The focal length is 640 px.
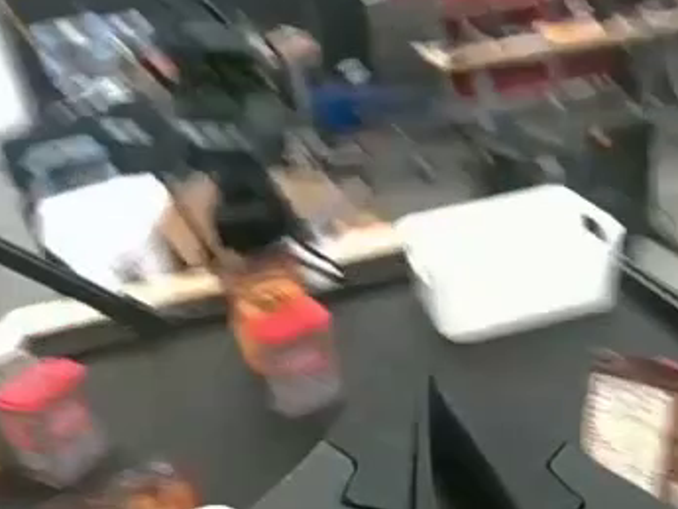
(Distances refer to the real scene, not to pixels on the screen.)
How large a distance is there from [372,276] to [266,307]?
211mm

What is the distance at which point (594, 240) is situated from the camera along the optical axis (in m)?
0.616

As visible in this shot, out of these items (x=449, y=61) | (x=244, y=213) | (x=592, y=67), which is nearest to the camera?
(x=244, y=213)

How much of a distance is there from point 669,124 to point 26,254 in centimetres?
397.5

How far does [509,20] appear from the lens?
11.427ft

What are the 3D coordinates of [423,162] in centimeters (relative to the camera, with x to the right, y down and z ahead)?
(48.4, -52.3, 363.9)

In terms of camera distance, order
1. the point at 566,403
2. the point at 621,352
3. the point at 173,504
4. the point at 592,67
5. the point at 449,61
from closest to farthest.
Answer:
the point at 173,504
the point at 566,403
the point at 621,352
the point at 449,61
the point at 592,67

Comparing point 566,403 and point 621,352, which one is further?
point 621,352

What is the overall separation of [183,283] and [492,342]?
43.7cm

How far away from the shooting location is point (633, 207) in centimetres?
263.9

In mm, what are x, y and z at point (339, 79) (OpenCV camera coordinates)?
(5, -972, 3593)

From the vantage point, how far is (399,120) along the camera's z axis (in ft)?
11.849

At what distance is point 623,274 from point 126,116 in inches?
19.62

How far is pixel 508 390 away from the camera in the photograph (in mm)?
533

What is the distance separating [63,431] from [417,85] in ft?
10.755

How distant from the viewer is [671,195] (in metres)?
3.075

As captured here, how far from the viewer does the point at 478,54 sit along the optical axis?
3269mm

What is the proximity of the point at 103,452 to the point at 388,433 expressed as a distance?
54.9cm

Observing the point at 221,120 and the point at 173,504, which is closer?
the point at 173,504

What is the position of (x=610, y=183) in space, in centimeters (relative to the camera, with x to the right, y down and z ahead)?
(110.4, -28.7, 256.3)

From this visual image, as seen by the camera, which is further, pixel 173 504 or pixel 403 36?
pixel 403 36

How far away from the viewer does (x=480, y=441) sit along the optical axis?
0.073 meters

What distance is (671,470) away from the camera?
335mm
